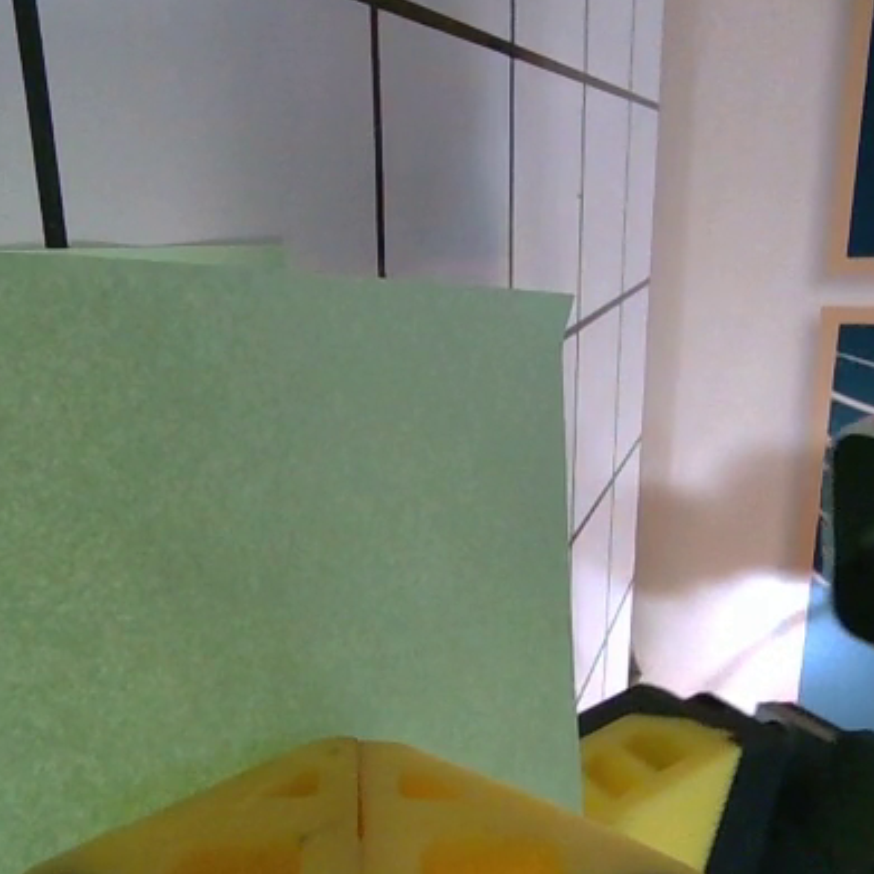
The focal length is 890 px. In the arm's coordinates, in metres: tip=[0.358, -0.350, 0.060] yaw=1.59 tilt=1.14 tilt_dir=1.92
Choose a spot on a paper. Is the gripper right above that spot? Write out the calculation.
Paper: at (184, 568)
Where the gripper would land: (255, 762)
Offset right in the picture ≈ -0.005 m
Offset up in the picture ≈ 0.022 m
Picture right, in the arm's axes = (cos(yaw), sin(yaw)) = (cos(1.59), sin(1.59)) = (-0.019, 1.000)
Picture up, in the arm's axes = (-sin(yaw), cos(yaw)) = (-1.000, -0.019)
Move = offset right × picture right + offset up × picture up = -0.005 × (-0.019, 1.000) + 0.022 × (-1.000, -0.019) = (-0.022, -0.005) m
Target = tip + move = (0.358, -0.350) + (-0.022, -0.005) = (0.336, -0.355) m
Distance to move = √((-0.022)² + (-0.005)²) = 0.023 m
Lined up (within 0.02 m)? 0.023 ≥ 0.02, so no
